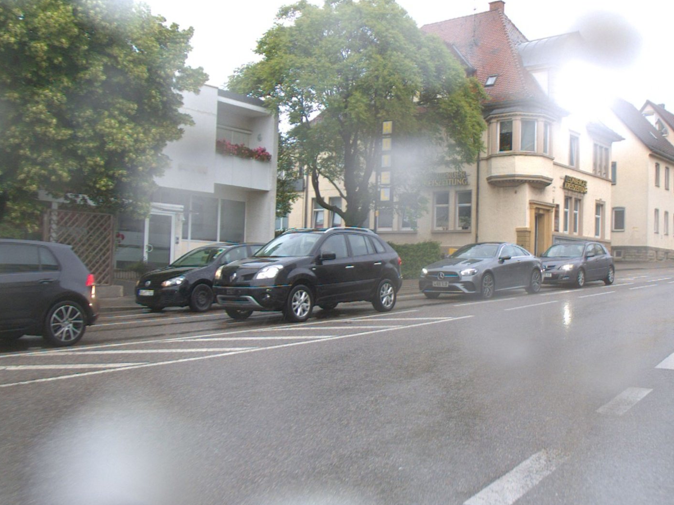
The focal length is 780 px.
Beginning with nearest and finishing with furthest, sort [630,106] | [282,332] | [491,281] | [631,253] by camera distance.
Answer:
[282,332] → [491,281] → [631,253] → [630,106]

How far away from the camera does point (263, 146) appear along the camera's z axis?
32.5 m

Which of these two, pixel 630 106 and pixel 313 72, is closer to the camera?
pixel 313 72

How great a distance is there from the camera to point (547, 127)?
38.9 meters

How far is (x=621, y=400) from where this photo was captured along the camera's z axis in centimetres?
724

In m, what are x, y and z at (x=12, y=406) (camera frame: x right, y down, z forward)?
(-2.75, 1.24, 6.71)

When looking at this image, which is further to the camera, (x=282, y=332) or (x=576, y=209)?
(x=576, y=209)

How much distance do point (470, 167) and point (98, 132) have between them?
24275mm

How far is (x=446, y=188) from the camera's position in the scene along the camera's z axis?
41.1 meters

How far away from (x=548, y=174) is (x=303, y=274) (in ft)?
88.2

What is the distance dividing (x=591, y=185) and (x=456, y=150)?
47.8 feet

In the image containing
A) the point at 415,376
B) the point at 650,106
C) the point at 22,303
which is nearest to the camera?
the point at 415,376

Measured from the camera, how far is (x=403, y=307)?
627 inches

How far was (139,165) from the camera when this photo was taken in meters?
20.2

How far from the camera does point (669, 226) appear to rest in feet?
180

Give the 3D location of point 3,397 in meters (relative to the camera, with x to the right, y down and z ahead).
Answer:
(-2.96, 1.23, 7.05)

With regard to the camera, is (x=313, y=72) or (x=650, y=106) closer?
(x=313, y=72)

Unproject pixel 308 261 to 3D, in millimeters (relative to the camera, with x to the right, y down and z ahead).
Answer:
(-533, 154, 14412)

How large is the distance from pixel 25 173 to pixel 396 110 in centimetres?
1549

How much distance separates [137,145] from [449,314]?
30.2ft

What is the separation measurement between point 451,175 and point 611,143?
480 inches

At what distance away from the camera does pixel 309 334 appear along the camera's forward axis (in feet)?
38.3

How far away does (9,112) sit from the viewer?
1845 cm
